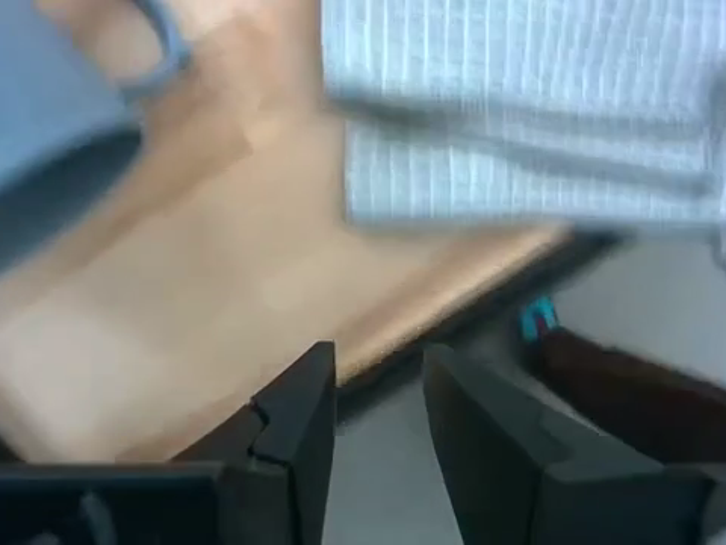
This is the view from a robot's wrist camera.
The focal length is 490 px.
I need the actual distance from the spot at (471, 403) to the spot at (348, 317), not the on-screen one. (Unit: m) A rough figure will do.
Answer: The distance is about 0.13 metres.
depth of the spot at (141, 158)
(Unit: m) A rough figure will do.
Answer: About 0.18 metres.
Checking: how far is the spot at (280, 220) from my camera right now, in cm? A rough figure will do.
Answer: Looks like 19 centimetres.
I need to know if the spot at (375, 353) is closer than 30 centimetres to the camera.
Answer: Yes.
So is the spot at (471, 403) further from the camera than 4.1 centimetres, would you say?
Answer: Yes.
